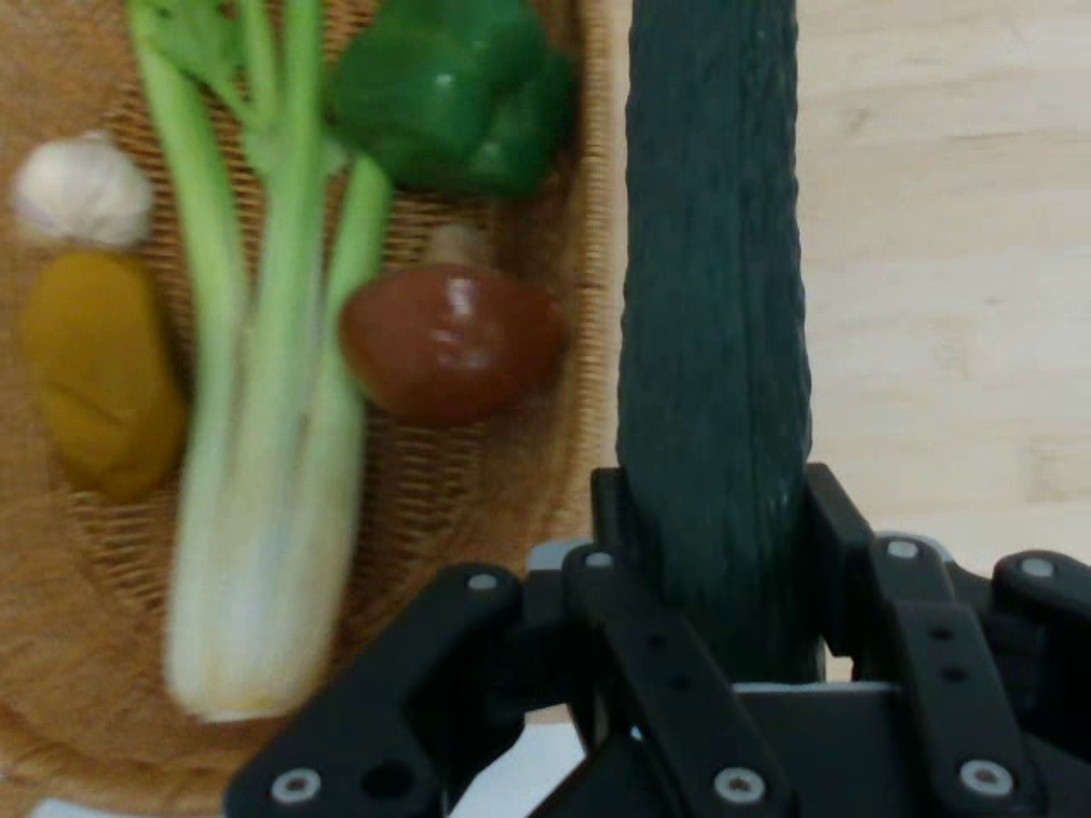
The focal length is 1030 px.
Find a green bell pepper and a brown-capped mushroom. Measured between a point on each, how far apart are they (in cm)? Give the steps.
Green bell pepper: pixel (452, 87), depth ≈ 33.0 cm
Brown-capped mushroom: pixel (445, 336), depth ≈ 33.5 cm
Gap in the image plane ≈ 7.9 cm
Depth gap = 33.5 - 33.0 = 0.5 cm
Total distance = √(gap in the image plane² + depth gap²) = √(7.9² + 0.5²) = 7.9 cm
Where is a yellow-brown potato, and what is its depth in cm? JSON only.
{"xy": [101, 370], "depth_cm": 35.6}
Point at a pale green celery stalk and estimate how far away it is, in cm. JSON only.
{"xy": [258, 443], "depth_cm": 36.2}
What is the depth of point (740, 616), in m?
0.17
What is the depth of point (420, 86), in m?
0.33
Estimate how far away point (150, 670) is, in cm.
38.4
